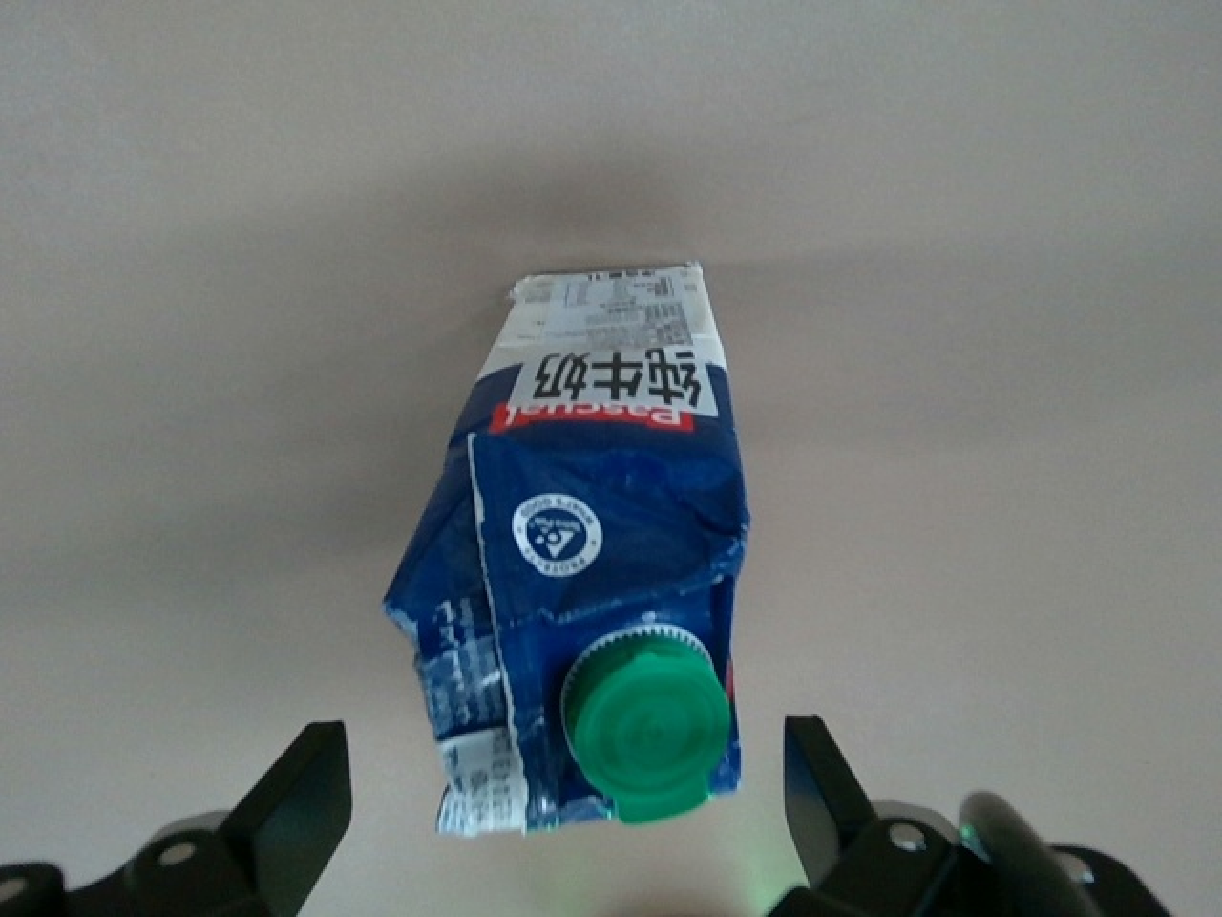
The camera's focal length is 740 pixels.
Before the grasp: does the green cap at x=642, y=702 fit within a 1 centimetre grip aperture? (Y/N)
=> N
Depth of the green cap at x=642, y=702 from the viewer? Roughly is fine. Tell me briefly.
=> 13 centimetres from the camera.
